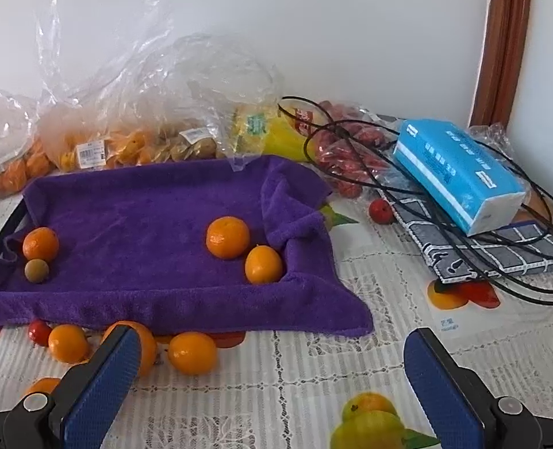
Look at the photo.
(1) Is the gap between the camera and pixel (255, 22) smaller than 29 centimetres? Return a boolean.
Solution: false
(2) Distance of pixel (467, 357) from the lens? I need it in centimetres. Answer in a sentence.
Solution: Pixel (467, 357) has a depth from the camera of 24.4 centimetres.
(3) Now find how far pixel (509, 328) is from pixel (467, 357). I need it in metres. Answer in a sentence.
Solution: Between pixel (467, 357) and pixel (509, 328), the distance is 0.059 metres.
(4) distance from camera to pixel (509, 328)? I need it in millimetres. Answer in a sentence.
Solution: Pixel (509, 328) appears at a camera distance of 261 millimetres.
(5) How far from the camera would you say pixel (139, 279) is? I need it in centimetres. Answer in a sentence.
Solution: Relative to the camera, pixel (139, 279) sits at a depth of 31.0 centimetres.
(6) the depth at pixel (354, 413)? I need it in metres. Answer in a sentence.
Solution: Measured from the camera, pixel (354, 413) is 0.218 metres away.
